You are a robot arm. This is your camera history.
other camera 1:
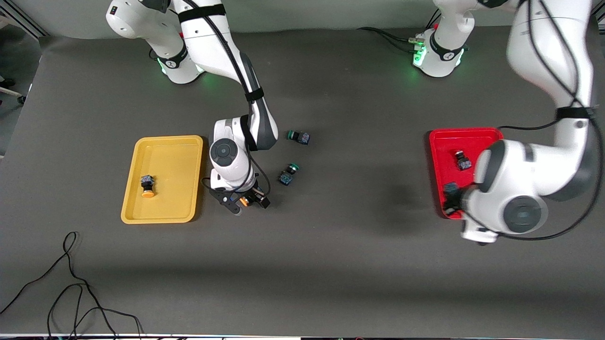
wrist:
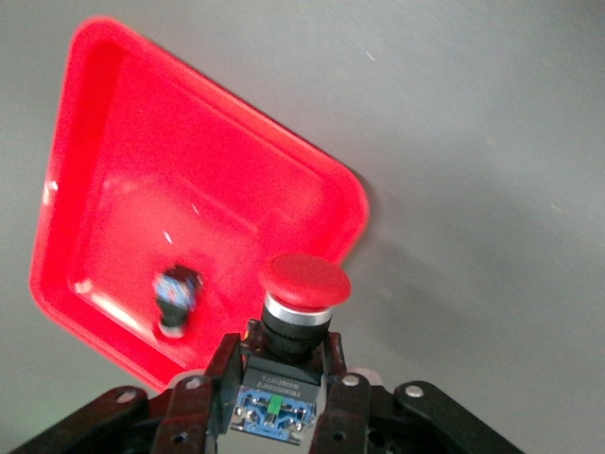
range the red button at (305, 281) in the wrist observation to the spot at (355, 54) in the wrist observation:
187mm
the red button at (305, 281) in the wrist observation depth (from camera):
143mm
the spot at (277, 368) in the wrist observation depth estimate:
142mm
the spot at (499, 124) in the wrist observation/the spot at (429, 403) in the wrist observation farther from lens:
the spot at (499, 124) in the wrist observation
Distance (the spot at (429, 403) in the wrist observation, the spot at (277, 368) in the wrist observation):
60mm
